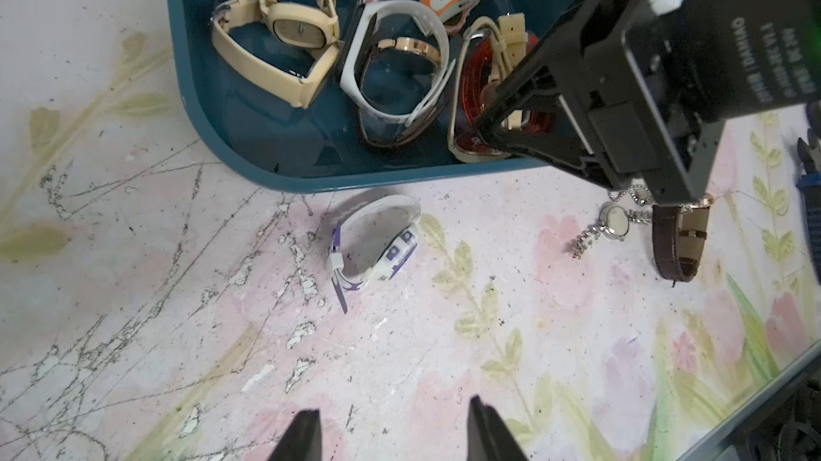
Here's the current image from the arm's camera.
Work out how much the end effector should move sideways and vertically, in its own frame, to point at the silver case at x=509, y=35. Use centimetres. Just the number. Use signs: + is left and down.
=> -6.8, -6.0
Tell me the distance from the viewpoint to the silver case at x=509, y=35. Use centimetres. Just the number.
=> 24.5
